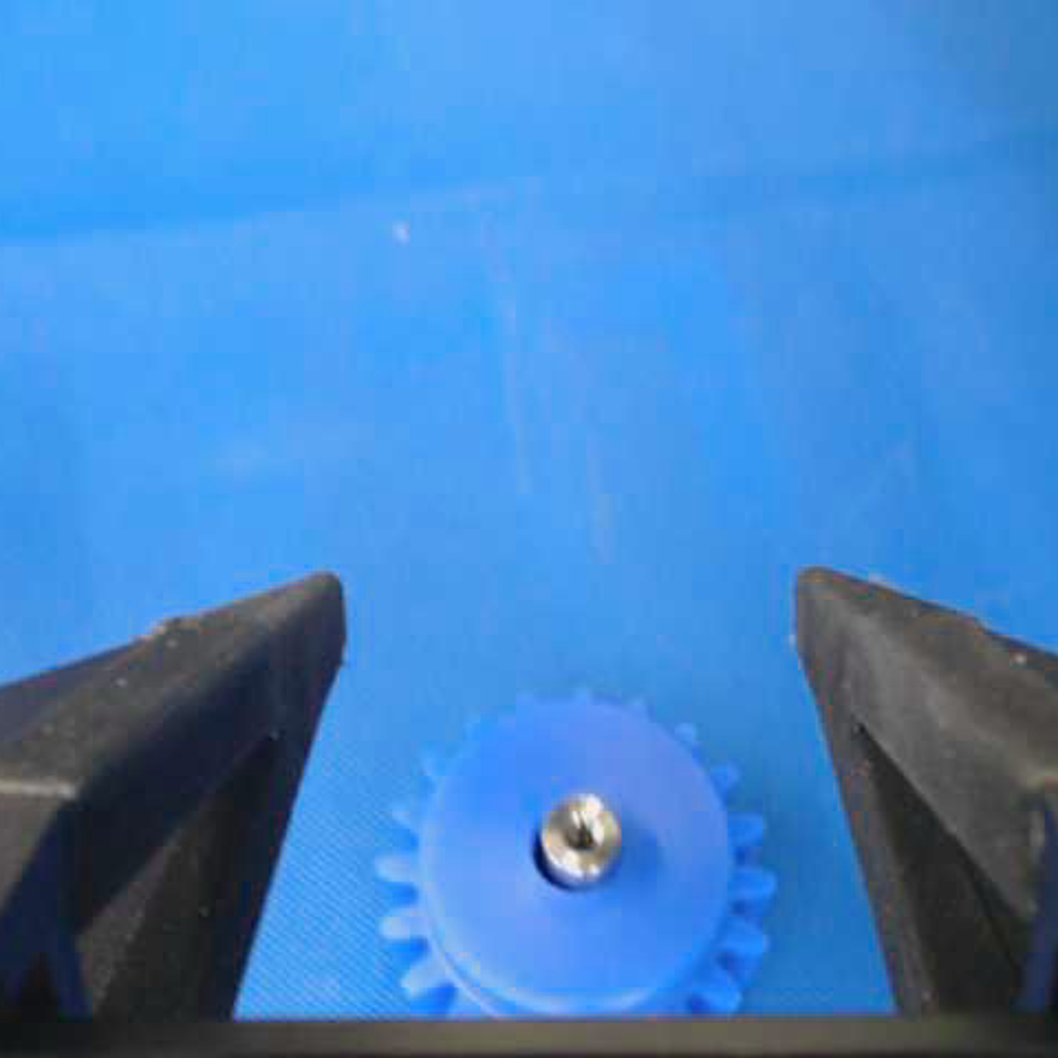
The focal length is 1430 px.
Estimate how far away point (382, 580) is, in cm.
29.4
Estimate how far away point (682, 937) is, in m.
0.21
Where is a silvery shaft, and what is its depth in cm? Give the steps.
Position in the image: (580, 836)
Edge pixels: (577, 794), (577, 889)
Apparent size = 889 − 794 = 95 px
Physical size ≈ 1.4 cm
Distance = focal length × physical size / apparent size = 1430 × 1.4 / 95 = 21.1 cm
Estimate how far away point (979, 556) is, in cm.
29.5
